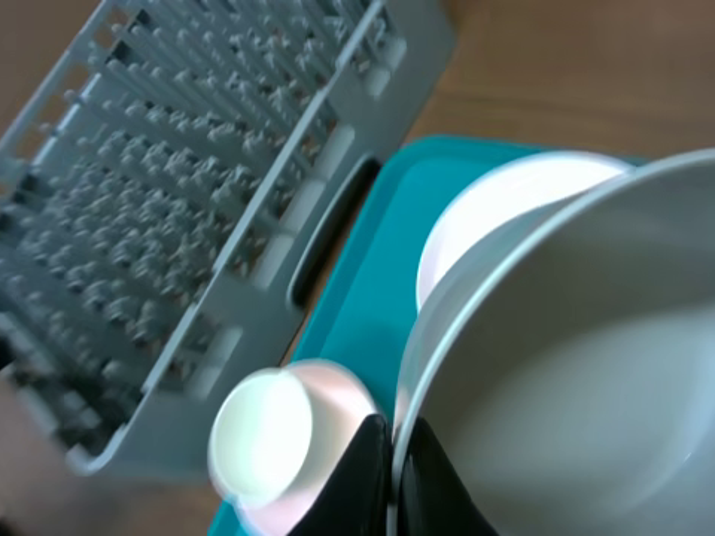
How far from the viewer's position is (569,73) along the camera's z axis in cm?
39.7

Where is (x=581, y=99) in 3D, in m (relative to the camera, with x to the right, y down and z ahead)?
(0.184, -0.139, 0.382)

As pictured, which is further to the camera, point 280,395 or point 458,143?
point 458,143

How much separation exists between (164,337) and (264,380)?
22.9cm

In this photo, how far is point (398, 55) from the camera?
42.2 cm

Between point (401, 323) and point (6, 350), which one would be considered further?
point (401, 323)

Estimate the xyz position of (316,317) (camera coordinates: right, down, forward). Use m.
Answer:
(-0.033, 0.042, 0.408)

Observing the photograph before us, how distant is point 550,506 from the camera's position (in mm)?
128

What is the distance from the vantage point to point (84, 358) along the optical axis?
525mm

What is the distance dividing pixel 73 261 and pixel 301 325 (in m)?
0.350

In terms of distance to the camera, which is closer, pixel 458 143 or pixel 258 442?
pixel 258 442

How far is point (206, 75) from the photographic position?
0.610 metres

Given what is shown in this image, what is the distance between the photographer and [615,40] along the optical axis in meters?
0.388

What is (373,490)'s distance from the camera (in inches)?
2.60

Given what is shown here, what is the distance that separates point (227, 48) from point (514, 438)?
0.599 metres

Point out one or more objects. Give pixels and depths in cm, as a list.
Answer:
- pale grey bowl [636,358]: 12.3 cm

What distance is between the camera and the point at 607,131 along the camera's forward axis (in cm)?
36.0

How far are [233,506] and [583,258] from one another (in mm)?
365
